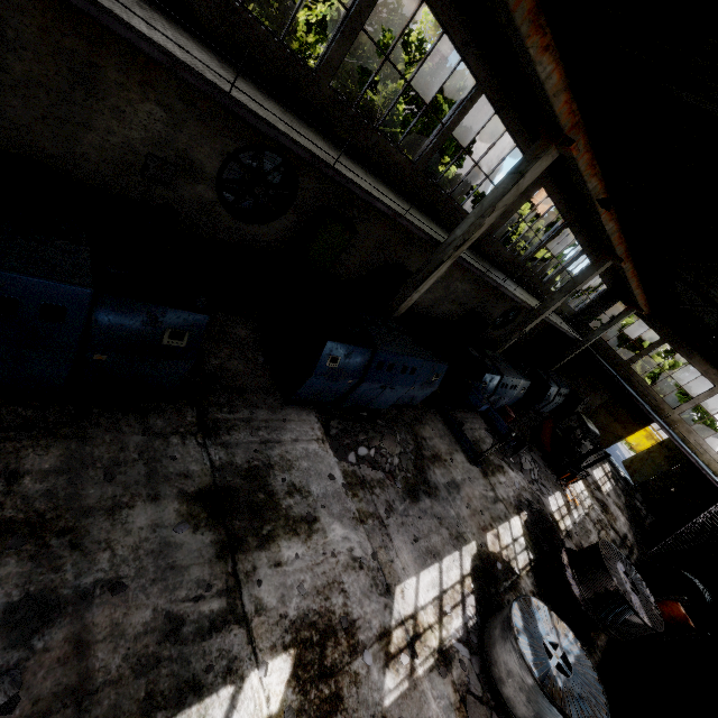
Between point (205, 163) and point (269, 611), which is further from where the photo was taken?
point (205, 163)

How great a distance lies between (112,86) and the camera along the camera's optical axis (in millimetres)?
6992

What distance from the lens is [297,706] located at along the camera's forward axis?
4.54 metres

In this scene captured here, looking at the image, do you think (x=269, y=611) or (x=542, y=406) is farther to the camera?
(x=542, y=406)

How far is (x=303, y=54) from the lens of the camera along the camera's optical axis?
41.8 feet

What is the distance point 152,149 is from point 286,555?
8886 millimetres

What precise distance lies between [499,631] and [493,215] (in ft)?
32.1

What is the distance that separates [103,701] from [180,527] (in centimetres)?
176

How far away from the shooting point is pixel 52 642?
141 inches

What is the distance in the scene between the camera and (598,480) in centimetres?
1997

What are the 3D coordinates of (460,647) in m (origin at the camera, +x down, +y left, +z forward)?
(5.40, -1.90, 6.71)

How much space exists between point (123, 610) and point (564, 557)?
10287mm

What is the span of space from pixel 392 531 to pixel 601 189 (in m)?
11.8

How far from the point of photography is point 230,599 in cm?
482

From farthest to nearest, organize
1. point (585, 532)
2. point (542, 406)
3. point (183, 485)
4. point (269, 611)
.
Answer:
point (542, 406)
point (585, 532)
point (183, 485)
point (269, 611)

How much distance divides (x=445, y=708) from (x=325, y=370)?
609 cm

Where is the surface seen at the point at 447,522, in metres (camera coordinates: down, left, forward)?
(4.05, -2.18, 8.90)

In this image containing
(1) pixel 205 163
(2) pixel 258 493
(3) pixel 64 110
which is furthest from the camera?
(1) pixel 205 163

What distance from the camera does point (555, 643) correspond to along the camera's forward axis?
6.99 metres

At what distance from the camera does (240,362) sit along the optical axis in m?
7.89

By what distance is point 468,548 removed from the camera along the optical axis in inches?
346

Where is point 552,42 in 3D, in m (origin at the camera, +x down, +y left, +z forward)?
(-6.00, -3.67, 6.80)

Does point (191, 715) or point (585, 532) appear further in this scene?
point (585, 532)
